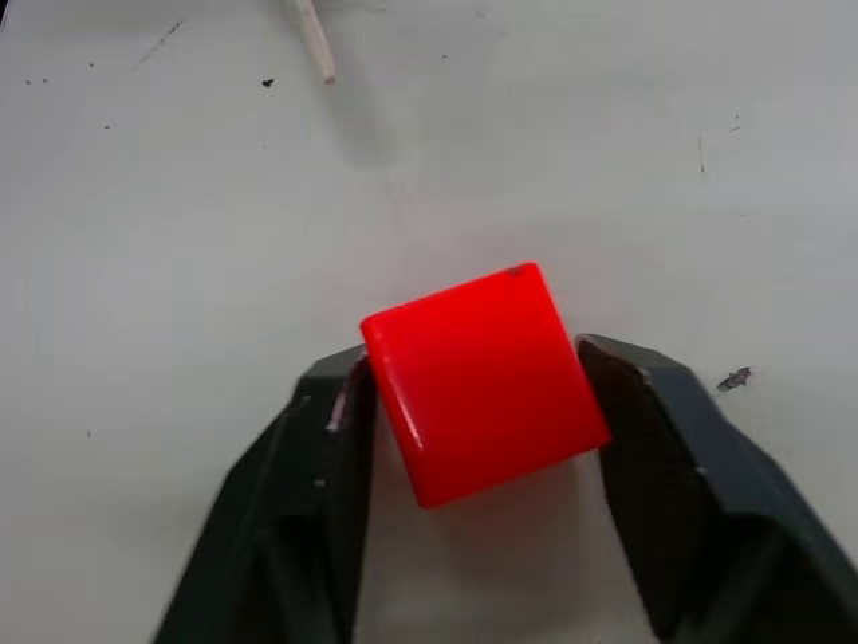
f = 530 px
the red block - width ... 2.9 cm.
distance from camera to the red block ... 7.7 cm.
